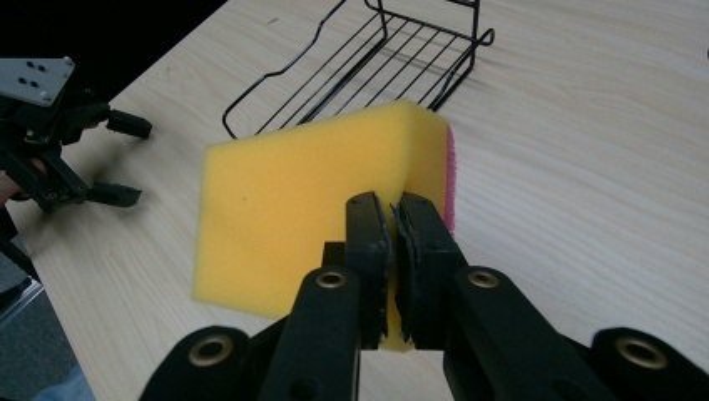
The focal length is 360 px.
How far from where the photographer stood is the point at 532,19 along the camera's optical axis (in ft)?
1.13

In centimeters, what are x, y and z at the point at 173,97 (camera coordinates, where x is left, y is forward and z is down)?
(21.8, 43.7, -12.4)

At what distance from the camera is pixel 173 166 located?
0.38 m

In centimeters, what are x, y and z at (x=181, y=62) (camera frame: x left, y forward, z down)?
(22.4, 46.9, -17.9)

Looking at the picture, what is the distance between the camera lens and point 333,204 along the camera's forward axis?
0.12 meters

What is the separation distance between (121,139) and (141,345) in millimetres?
255

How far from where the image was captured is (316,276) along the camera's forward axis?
7.2 cm

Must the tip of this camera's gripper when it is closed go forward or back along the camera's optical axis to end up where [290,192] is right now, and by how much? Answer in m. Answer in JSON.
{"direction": "forward", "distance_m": 0.030}

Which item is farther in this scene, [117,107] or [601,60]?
[117,107]

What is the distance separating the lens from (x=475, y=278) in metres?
0.07

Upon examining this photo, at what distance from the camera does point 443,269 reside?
0.246 feet

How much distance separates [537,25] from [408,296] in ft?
1.17

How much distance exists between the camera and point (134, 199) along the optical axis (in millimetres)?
345

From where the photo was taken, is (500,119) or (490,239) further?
(500,119)

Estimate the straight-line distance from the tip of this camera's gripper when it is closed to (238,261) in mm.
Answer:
79

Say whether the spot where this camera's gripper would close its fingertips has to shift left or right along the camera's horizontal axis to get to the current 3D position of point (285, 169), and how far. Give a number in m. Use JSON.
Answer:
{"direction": "left", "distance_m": 0.037}

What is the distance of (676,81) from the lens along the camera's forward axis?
0.907 ft

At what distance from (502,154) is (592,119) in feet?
0.24

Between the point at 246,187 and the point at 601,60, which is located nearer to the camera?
the point at 246,187

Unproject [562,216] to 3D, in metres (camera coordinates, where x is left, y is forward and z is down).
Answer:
(-0.145, 0.252, 0.011)

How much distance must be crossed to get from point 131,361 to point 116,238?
4.97 inches

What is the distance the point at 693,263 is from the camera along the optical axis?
218mm

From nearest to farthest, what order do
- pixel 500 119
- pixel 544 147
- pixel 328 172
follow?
pixel 328 172 < pixel 544 147 < pixel 500 119

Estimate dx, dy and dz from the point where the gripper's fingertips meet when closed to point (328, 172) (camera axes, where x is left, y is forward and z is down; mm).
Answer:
(18, 17, -16)

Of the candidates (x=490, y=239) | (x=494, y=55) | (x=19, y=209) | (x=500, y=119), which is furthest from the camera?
(x=19, y=209)

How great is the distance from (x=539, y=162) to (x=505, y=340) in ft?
0.83

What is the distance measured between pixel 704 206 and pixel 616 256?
0.213ft
